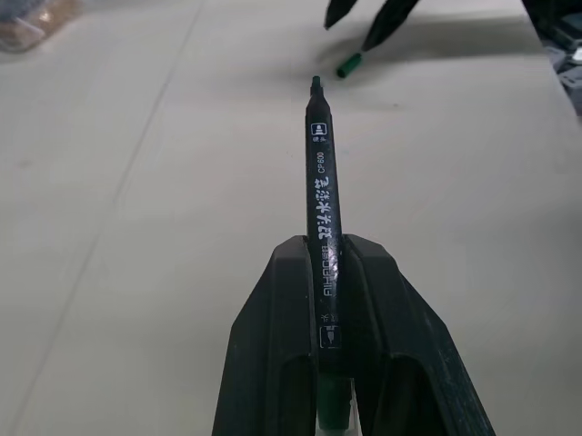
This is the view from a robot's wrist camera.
The surface at (325, 134) is how far from the surface at (146, 104) in millimeters?
Answer: 328
Tell me the distance from the viewpoint to the surface at (325, 134). (Unit: millimeters)
Answer: 104
Let me know the depth of the surface at (335, 268). (Unit: millimeters)
Answer: 84
Quick check: how far is the surface at (258, 286) from the surface at (331, 81) in millimeters?
Answer: 305
